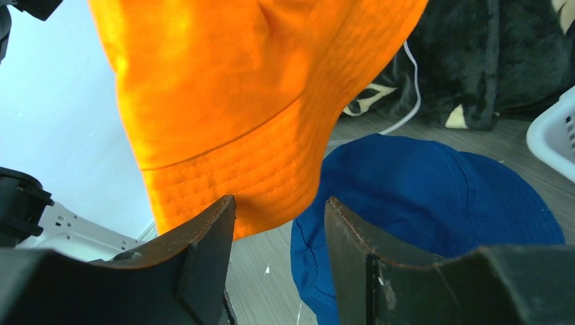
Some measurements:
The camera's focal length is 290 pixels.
Along the approach direction, how far must the gripper still advance to reach the orange hat at column 242, row 71 in cm? Answer in JSON.
=> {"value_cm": 2.9}
Where is the blue hat at column 438, row 194 left-right relative to the gripper fingers, and how far in cm? Answer in JSON. Count left as positive.
=> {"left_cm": -10.4}
If we only count the gripper's forward direction, how far is the blue hat at column 438, row 194 from the fingertips in cm? Answer in JSON.
=> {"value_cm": 2.6}
how far sideways is the orange hat at column 242, row 71 from the tool tip
(in cm) Answer in JSON. Use signs: + is left.
=> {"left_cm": 1.5}
